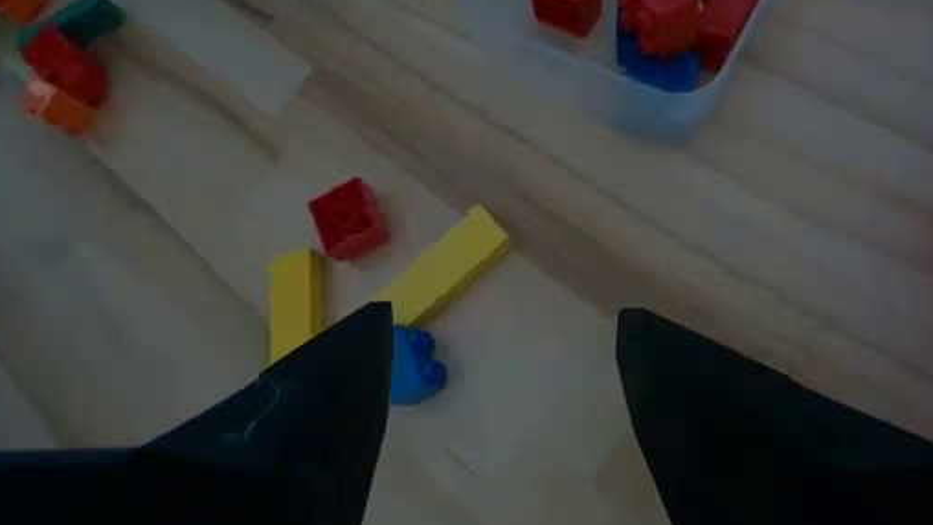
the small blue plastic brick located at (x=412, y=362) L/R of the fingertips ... Left.
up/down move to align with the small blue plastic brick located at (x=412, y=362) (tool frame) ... Down: 9.7 cm.
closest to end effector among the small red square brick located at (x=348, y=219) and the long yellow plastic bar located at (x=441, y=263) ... The long yellow plastic bar.
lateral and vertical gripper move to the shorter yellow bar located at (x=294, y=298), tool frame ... Left: 9.6 cm / down: 9.1 cm.
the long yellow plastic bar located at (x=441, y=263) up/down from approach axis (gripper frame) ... Down: 6.7 cm.
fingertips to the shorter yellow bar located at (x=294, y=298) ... 22.5 cm.
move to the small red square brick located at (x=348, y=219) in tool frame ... Left: 6.9 cm / down: 5.4 cm / forward: 20.0 cm.
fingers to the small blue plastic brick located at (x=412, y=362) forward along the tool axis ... 13.2 cm.
